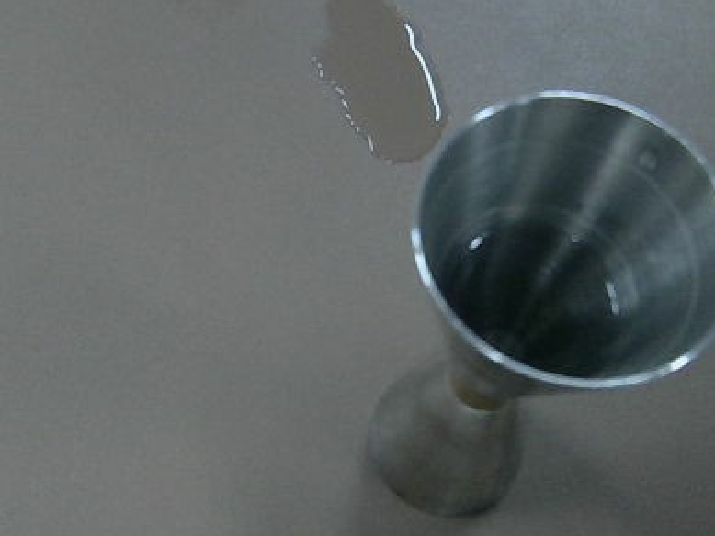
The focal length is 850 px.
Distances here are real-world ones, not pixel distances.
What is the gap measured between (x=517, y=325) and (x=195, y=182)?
12.6 centimetres

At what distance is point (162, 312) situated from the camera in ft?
0.775

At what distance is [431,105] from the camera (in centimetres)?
27.3

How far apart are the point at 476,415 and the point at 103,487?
9.8 cm

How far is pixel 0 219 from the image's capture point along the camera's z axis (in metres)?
0.245

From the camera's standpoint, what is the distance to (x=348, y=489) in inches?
8.60

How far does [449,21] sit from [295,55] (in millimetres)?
53

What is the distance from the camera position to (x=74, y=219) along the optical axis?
9.71 inches

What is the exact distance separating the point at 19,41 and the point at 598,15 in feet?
0.620

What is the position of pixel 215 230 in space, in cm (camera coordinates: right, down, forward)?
(-4.1, -1.1, 24.9)

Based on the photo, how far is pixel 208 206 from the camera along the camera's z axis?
0.252 metres

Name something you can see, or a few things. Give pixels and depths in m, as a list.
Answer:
- steel jigger (576, 265): 0.150 m

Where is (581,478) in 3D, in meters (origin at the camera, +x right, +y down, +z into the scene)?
(0.060, 0.056, 0.224)

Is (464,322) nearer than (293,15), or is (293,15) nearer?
(464,322)

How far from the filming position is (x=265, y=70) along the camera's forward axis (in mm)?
275

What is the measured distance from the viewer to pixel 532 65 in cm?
28.4

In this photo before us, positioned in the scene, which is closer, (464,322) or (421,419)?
(464,322)

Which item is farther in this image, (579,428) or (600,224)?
(579,428)
